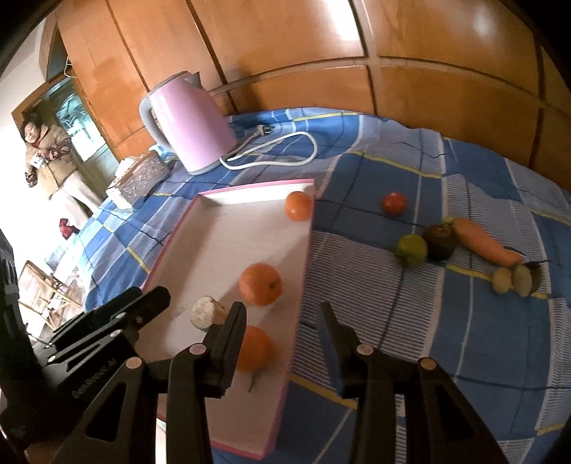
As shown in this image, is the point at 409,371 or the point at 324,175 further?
the point at 324,175

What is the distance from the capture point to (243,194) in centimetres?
30.6

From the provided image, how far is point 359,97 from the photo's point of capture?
355 mm

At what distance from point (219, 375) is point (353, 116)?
47.0 centimetres

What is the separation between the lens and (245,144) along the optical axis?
47.4cm

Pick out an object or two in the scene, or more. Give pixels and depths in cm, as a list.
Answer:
- tomato [394, 203]: 22.8 cm

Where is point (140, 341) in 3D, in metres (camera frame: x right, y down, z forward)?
(-0.172, 0.113, 0.210)

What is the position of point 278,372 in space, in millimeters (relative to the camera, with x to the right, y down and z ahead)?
(-2, 101, 160)

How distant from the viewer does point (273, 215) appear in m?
0.281

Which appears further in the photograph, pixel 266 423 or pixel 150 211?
pixel 150 211

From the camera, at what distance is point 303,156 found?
1.194 feet

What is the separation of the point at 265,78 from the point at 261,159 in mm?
231

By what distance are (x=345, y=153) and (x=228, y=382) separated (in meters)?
0.336

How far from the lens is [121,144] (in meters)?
0.972

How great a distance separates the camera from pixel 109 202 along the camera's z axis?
0.682 meters

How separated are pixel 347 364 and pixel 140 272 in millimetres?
330

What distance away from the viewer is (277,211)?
0.285m

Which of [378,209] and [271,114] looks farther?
[271,114]
